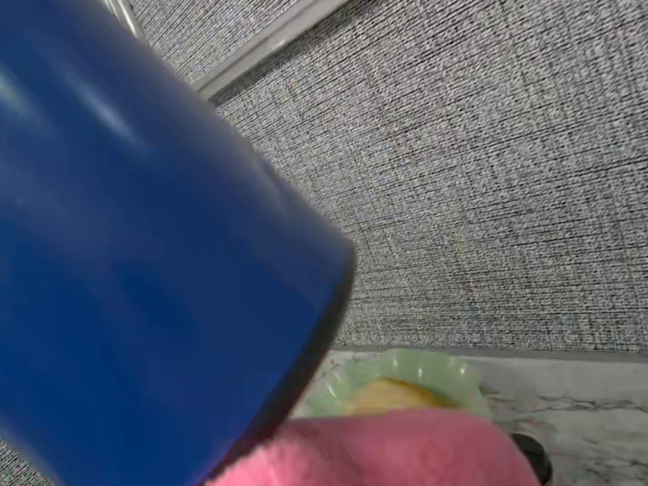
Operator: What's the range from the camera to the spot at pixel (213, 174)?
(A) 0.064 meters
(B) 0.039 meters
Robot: A
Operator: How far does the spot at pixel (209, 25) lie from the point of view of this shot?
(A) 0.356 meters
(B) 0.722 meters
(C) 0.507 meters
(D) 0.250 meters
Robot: B
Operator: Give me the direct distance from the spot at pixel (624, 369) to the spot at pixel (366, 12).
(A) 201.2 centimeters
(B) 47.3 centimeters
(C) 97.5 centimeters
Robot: B
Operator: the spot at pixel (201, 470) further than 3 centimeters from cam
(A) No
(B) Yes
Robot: B
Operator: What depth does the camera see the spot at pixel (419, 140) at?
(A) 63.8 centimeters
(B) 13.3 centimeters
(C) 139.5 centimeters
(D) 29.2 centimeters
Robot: A
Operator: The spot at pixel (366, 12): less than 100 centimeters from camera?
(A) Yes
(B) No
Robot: A
